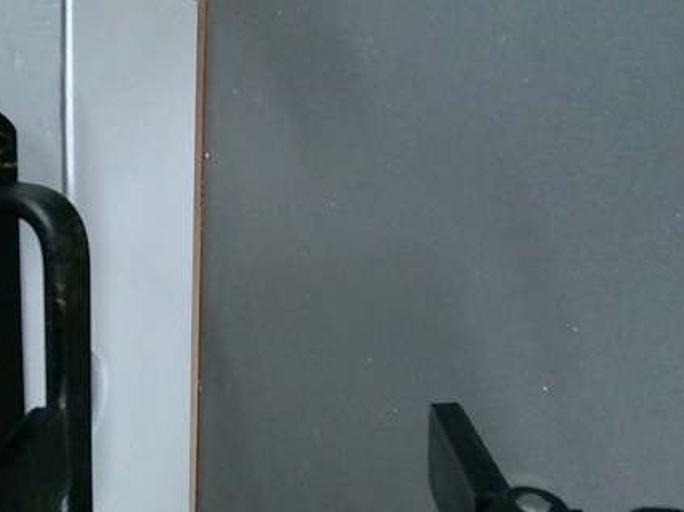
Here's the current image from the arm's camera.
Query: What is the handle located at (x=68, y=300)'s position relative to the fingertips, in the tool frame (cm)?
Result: left 4.8; up 3.8; forward 0.2
